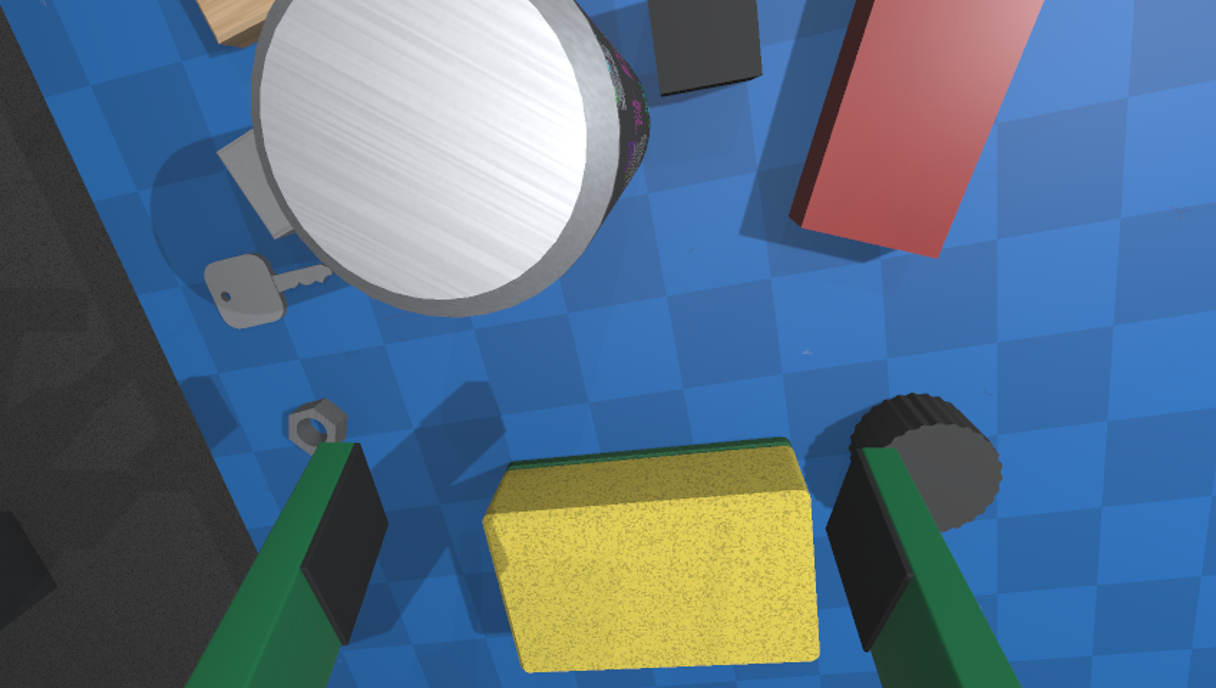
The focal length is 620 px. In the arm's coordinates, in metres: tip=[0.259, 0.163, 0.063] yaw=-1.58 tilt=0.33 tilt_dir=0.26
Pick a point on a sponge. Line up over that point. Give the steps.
Sponge: at (657, 558)
Where the gripper would land: (641, 293)
Offset right in the image ≈ 0.010 m
Offset up in the image ≈ -0.086 m
Image right, in the arm's axes = (cos(yaw), sin(yaw)) = (cos(-1.58), sin(-1.58)) = (-0.009, -1.000)
Image up, in the arm's axes = (-sin(yaw), cos(yaw)) = (1.000, -0.009)
Move = offset right · image right + offset up · image up = 0.010 · (-0.009, -1.000) + (-0.086) · (1.000, -0.009) = (-0.086, -0.009) m
Goal = tip + move = (0.259, 0.163) + (-0.086, -0.009) = (0.173, 0.154) m
Distance to move = √((-0.086)² + (-0.009)²) = 0.086 m
Lined up before moving (within 0.02 m)? 0.086 ≥ 0.02, so no
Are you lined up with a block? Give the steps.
Block: at (704, 43)
Where the gripper would land: (641, 293)
Offset right in the image ≈ 0.016 m
Offset up in the image ≈ 0.079 m
Image right, in the arm's axes = (cos(yaw), sin(yaw)) = (cos(-1.58), sin(-1.58)) = (-0.009, -1.000)
Image up, in the arm's axes = (-sin(yaw), cos(yaw)) = (1.000, -0.009)
Move = offset right · image right + offset up · image up = 0.016 · (-0.009, -1.000) + 0.079 · (1.000, -0.009) = (0.079, -0.017) m
Goal = tip + move = (0.259, 0.163) + (0.079, -0.017) = (0.338, 0.146) m
Distance to move = √(0.079² + (-0.017)²) = 0.081 m
Lined up (within 0.02 m)? 0.081 ≥ 0.02, so no
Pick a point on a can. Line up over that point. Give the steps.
Can: at (445, 142)
Where the gripper would land: (641, 293)
Offset right in the image ≈ -0.022 m
Offset up in the image ≈ 0.057 m
Image right, in the arm's axes = (cos(yaw), sin(yaw)) = (cos(-1.58), sin(-1.58)) = (-0.009, -1.000)
Image up, in the arm's axes = (-sin(yaw), cos(yaw)) = (1.000, -0.009)
Move = offset right · image right + offset up · image up = -0.022 · (-0.009, -1.000) + 0.057 · (1.000, -0.009) = (0.057, 0.021) m
Goal = tip + move = (0.259, 0.163) + (0.057, 0.021) = (0.316, 0.184) m
Distance to move = √(0.057² + 0.021²) = 0.061 m
Lined up before moving (within 0.02 m)? 0.061 ≥ 0.02, so no
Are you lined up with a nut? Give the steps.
Nut: at (307, 430)
Where the gripper would land: (641, 293)
Offset right in the image ≈ -0.136 m
Offset up in the image ≈ -0.063 m
Image right, in the arm's axes = (cos(yaw), sin(yaw)) = (cos(-1.58), sin(-1.58)) = (-0.009, -1.000)
Image up, in the arm's axes = (-sin(yaw), cos(yaw)) = (1.000, -0.009)
Move = offset right · image right + offset up · image up = -0.136 · (-0.009, -1.000) + (-0.063) · (1.000, -0.009) = (-0.062, 0.137) m
Goal = tip + move = (0.259, 0.163) + (-0.062, 0.137) = (0.197, 0.300) m
Distance to move = √((-0.062)² + 0.137²) = 0.150 m
Lined up (within 0.02 m)? 0.150 ≥ 0.02, so no
